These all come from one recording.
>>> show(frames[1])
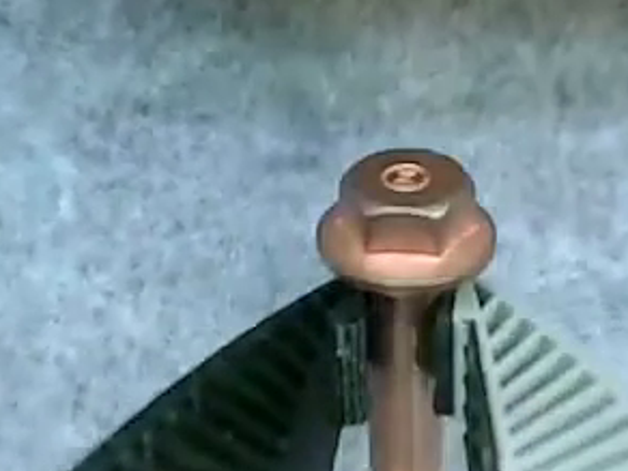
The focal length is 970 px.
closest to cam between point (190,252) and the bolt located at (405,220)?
bolt located at (405,220)
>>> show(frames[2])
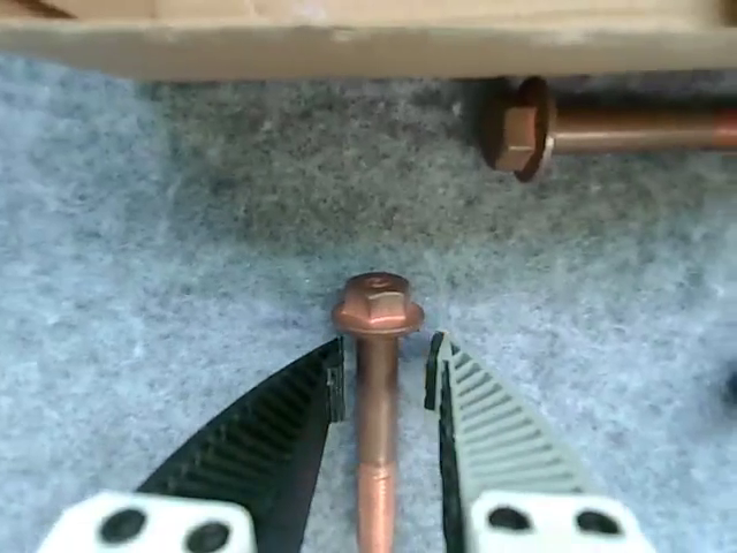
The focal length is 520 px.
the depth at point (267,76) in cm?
10.1
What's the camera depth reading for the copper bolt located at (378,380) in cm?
11.5
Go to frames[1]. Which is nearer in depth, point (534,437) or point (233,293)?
point (534,437)
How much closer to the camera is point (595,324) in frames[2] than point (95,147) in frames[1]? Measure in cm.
2.2
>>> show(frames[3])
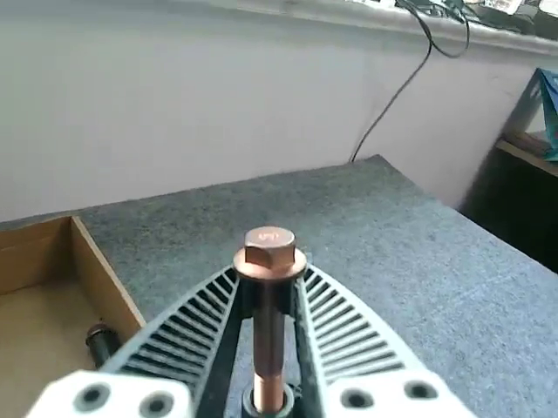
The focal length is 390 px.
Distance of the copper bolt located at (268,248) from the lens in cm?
10.8
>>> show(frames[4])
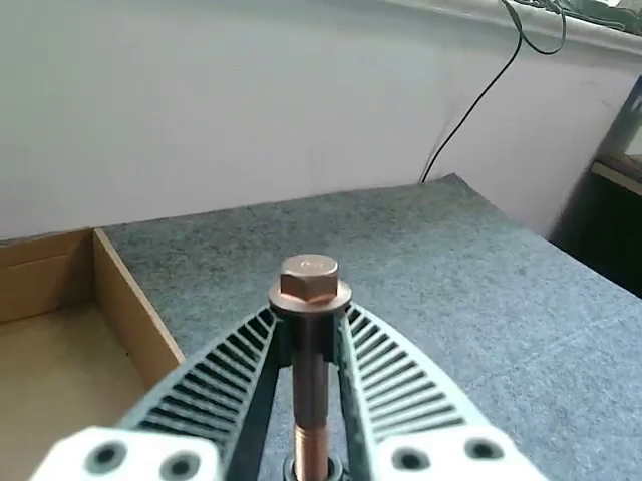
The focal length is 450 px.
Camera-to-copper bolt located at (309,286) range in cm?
11.4
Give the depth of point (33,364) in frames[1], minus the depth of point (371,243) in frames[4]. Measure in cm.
-35.9
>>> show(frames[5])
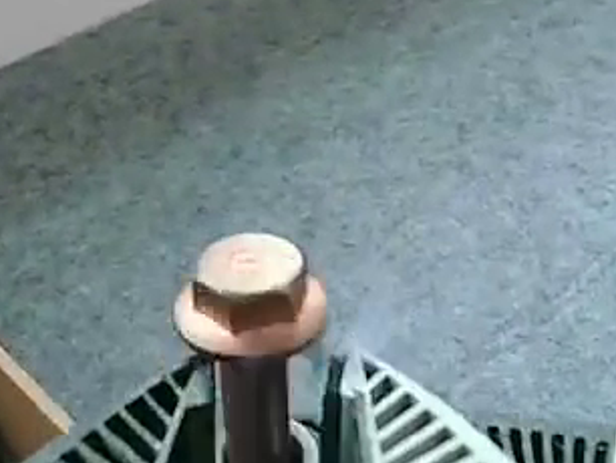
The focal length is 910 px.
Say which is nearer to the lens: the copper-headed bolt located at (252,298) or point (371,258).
copper-headed bolt located at (252,298)
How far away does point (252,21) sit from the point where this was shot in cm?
53.2
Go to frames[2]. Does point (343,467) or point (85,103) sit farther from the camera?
point (343,467)
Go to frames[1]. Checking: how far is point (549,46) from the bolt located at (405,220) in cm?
4.7
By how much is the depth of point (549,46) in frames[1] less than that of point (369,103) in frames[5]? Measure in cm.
33.9
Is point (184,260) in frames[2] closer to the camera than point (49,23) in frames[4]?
yes
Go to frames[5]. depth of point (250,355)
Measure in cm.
11.0
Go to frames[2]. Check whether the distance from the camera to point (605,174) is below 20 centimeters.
yes
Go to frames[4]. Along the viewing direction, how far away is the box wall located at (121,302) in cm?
29.6
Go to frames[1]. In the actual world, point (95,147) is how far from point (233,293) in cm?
3.0
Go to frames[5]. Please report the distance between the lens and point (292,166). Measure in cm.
43.8
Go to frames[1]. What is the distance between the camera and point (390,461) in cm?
12.7
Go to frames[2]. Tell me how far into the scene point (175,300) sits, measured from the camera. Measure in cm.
12.0
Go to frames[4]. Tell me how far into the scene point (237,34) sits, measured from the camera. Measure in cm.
40.1
